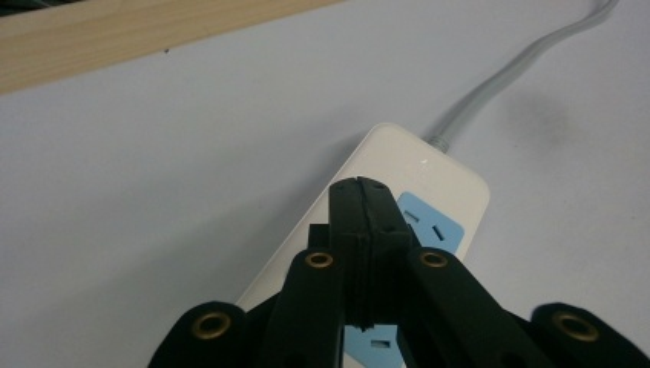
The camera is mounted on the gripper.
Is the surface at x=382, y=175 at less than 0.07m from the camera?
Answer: nope
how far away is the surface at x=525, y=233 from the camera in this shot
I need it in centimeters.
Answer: 19.5cm
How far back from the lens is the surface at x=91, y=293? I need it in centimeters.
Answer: 14.9cm
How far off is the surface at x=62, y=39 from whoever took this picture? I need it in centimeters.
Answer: 22.5cm
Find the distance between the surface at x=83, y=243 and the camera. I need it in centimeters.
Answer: 15.8cm
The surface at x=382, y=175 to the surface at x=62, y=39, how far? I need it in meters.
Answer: 0.236m
